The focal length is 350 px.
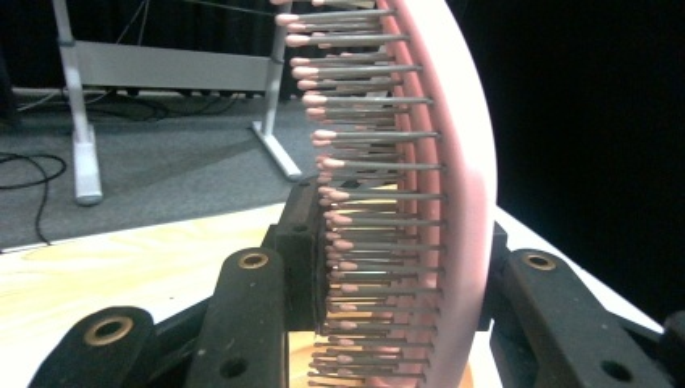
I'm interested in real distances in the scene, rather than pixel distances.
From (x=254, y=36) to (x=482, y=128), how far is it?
72.47 inches

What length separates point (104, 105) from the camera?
161.9cm

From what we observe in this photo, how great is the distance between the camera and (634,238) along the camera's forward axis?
0.863 metres

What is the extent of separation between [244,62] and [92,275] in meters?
1.398

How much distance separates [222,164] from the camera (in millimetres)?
1490

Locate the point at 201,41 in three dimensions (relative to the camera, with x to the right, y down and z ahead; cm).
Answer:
(-63.6, -69.1, 157.2)

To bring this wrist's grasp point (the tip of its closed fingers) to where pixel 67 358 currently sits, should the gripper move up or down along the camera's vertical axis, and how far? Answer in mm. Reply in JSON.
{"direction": "down", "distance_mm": 17}

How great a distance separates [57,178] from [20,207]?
0.542 ft

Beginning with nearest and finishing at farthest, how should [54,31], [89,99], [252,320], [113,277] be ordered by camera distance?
[252,320], [113,277], [54,31], [89,99]

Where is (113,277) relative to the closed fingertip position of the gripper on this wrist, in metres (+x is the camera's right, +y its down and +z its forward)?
(-0.183, 0.055, 0.151)

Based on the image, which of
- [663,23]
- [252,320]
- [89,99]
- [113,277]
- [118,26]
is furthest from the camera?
[89,99]

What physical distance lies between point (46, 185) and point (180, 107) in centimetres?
78.1

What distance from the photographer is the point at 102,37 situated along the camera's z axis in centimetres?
135.8

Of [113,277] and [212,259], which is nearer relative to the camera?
[113,277]

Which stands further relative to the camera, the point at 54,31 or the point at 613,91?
the point at 54,31

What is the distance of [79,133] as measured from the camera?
1290mm

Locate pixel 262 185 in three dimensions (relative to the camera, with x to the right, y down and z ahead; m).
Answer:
(-0.329, -0.040, 1.446)

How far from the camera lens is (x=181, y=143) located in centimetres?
154.5

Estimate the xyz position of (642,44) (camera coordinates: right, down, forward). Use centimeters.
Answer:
(69.1, -34.7, 80.4)

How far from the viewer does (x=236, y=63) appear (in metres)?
1.481

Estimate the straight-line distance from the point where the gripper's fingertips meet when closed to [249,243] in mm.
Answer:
237

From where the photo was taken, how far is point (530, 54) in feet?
3.255

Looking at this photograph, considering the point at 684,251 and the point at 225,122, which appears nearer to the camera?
the point at 684,251

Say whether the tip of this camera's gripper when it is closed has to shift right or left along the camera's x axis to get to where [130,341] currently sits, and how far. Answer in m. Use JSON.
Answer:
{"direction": "left", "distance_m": 0.043}

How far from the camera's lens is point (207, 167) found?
4.759ft

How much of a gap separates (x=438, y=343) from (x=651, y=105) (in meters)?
1.033

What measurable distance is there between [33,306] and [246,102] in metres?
1.920
